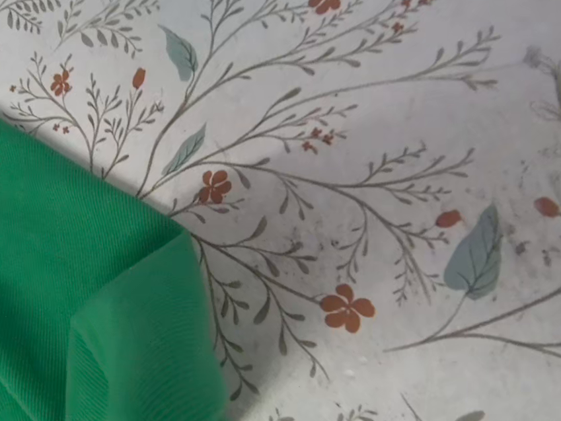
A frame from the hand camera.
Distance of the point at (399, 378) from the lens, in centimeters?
Roughly 18.3 cm
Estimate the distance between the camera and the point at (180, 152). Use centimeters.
Roughly 21.2 cm
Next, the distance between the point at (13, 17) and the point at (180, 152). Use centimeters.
Roughly 13.7 cm
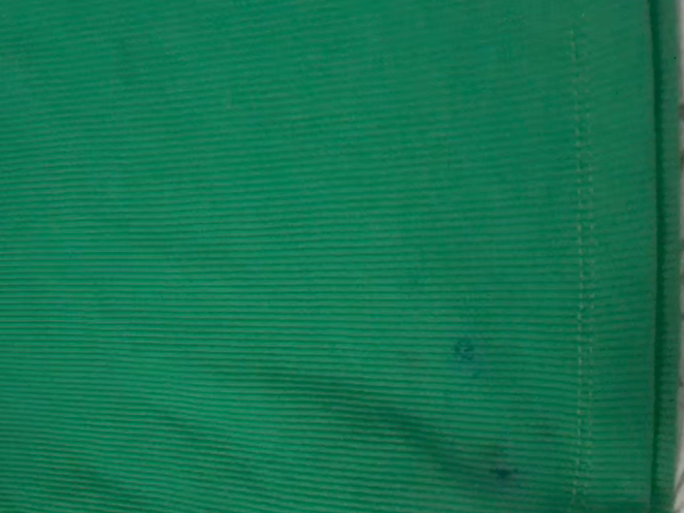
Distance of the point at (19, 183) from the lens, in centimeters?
Roughly 21.6 cm
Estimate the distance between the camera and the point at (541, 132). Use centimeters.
Roughly 14.2 cm
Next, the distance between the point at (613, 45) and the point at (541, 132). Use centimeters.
Roughly 2.1 cm
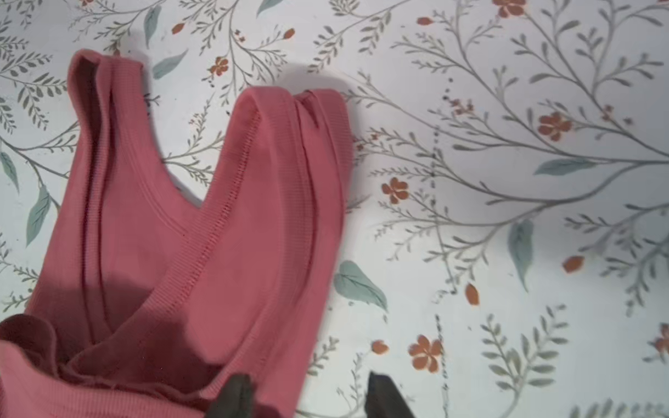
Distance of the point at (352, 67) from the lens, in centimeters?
Roughly 23.1 cm
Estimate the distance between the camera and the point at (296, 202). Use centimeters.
Roughly 19.6 cm
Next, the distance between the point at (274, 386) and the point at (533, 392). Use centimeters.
Roughly 12.6 cm
